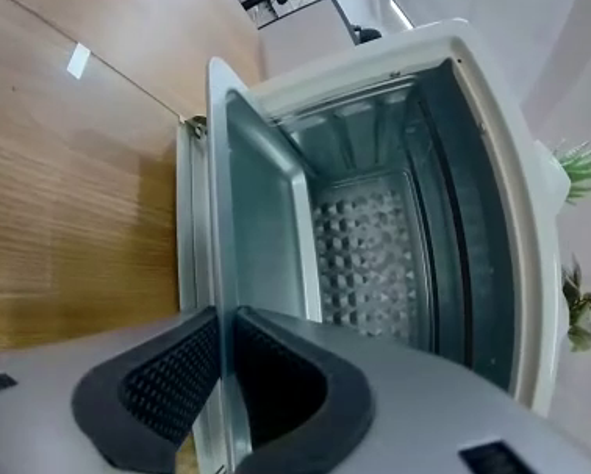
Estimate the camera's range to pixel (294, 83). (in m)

Pixel (294, 83) sits about 0.161 m away.

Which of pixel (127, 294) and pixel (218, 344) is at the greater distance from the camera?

Pixel (127, 294), by depth.

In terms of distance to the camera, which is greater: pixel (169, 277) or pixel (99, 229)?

Pixel (169, 277) is the more distant one.

